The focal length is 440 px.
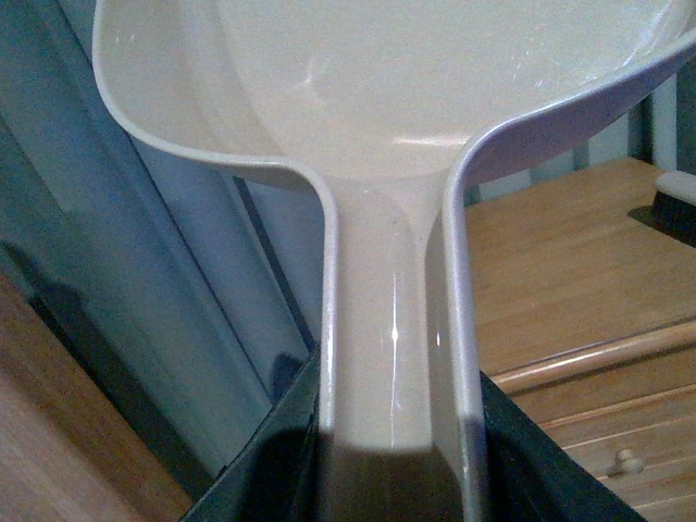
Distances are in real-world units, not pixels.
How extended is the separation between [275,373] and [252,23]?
2.409 ft

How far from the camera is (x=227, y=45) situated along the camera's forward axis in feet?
0.668

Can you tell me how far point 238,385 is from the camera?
2.953ft

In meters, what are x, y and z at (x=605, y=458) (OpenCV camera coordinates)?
(0.291, 0.216, 0.485)

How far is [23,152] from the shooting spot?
670 mm

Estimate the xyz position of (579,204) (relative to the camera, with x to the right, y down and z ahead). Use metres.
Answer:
(0.344, -0.092, 0.641)

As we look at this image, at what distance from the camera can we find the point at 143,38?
0.180 m

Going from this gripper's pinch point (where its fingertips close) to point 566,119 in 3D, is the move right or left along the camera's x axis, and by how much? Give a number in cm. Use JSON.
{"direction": "right", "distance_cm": 3.6}

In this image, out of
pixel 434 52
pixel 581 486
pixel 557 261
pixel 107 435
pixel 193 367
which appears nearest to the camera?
pixel 581 486

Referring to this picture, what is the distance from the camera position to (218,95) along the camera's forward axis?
19.7 cm

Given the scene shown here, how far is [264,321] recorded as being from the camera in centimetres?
80.1

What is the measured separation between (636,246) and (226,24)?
0.509 m

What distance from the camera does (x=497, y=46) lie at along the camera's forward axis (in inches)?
6.59

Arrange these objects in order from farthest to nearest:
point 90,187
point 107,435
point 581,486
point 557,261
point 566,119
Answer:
point 90,187
point 557,261
point 107,435
point 566,119
point 581,486

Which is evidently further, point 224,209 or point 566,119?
point 224,209

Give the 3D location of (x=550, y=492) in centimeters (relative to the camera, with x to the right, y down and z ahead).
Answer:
(3.0, 3.3, 6.3)

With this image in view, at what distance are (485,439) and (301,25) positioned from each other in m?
0.190

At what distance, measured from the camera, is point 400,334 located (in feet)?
0.301

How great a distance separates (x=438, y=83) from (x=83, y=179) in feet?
2.313

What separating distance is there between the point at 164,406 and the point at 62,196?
0.463 metres

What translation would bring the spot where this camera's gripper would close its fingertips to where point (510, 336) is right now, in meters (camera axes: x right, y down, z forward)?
(0.163, 0.052, 0.356)

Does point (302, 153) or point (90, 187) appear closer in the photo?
point (302, 153)

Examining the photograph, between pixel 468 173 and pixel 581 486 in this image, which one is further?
pixel 468 173

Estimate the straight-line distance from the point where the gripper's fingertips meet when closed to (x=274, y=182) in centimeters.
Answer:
5.5

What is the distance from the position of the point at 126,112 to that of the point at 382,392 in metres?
0.120

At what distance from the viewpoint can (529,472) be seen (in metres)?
0.066

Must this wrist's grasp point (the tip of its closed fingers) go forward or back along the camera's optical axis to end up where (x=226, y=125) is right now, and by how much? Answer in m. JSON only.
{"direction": "forward", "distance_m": 0.089}
